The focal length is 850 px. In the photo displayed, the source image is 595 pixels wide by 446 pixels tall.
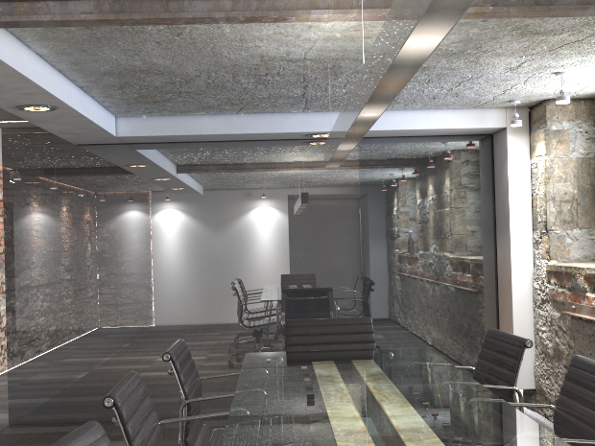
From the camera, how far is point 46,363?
6179mm

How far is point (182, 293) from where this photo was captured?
6216 millimetres

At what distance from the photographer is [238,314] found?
20.4ft

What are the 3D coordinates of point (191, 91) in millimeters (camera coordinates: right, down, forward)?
(-617, -765, 4970)

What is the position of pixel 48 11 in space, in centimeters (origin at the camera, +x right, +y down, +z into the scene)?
(-89, -75, 306)

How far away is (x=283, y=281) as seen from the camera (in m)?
6.24

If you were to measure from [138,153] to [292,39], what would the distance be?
273 cm

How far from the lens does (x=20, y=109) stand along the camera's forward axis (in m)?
4.58

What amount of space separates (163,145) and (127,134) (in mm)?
454

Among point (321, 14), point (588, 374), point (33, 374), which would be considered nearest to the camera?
point (588, 374)

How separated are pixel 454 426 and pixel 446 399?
0.41 m

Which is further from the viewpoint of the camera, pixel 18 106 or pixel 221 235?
pixel 221 235

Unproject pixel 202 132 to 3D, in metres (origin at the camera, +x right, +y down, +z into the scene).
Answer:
(-0.65, -0.62, 5.84)

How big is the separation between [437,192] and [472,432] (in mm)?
4015

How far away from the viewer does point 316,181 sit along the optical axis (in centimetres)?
626

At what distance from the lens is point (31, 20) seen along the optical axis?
9.89 ft

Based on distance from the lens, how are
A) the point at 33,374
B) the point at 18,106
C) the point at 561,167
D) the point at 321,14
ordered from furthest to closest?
the point at 33,374
the point at 561,167
the point at 18,106
the point at 321,14

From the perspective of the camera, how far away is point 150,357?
244 inches

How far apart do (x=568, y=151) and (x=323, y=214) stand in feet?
5.82

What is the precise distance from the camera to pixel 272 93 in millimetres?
5091

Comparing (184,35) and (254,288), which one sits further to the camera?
(254,288)

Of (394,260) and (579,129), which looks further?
(394,260)

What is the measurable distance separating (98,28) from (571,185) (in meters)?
3.37
